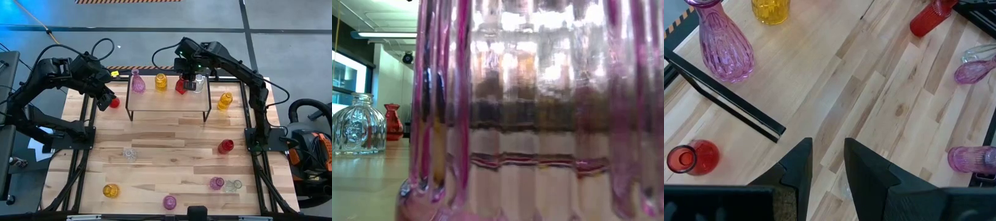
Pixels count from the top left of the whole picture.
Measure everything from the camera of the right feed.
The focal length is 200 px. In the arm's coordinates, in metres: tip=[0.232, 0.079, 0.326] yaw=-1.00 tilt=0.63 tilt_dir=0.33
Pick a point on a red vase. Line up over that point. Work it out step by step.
Red vase: pixel (692, 158)
Spot straight below the gripper: (791, 160)
Error right in the picture ≈ -0.163 m
Error up in the picture ≈ -0.001 m
Picture right, in the arm's axes = (cos(yaw), sin(yaw)) = (cos(-1.00), sin(-1.00)) = (0.540, -0.841)
Picture up, in the arm's axes = (-sin(yaw), cos(yaw)) = (0.841, 0.540)
Move = error right * picture right + error up * picture up = -0.163 * (0.540, -0.841) + (-0.001) * (0.841, 0.540) = (-0.089, 0.137) m
Goal = tip + move = (0.232, 0.079) + (-0.089, 0.137) = (0.143, 0.216) m
Length of the move = sqrt((-0.089)^2 + 0.137^2) = 0.163 m
Lined up already (within 0.02 m)? 0.163 >= 0.02, so no
